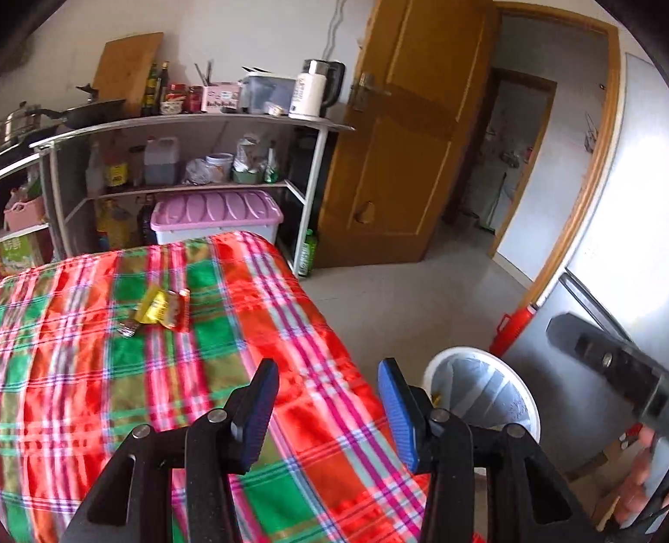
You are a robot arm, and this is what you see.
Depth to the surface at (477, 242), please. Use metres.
2.572 m
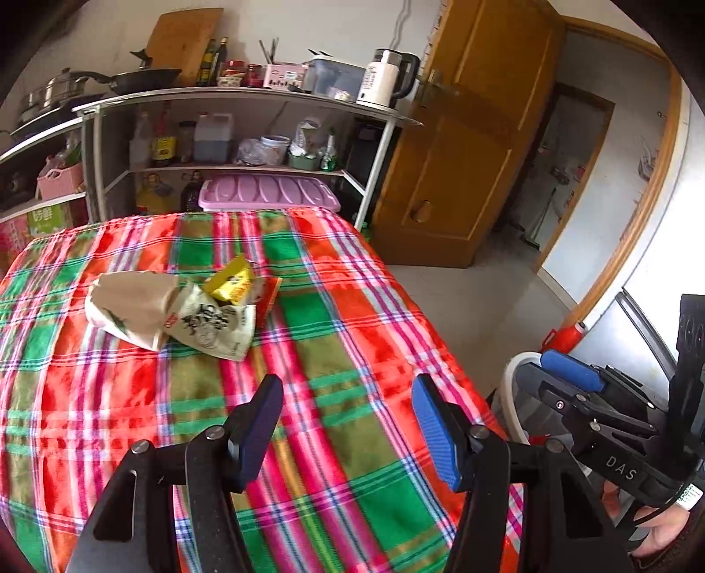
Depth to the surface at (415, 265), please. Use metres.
1.454 m
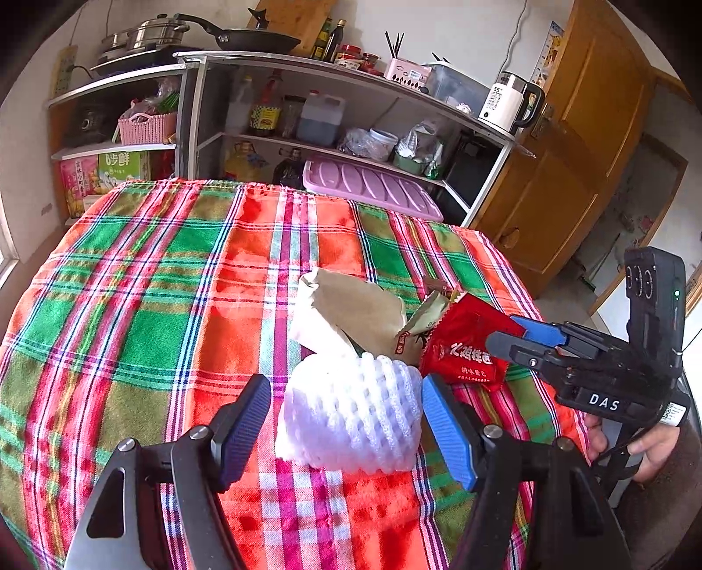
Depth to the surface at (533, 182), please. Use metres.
0.875 m
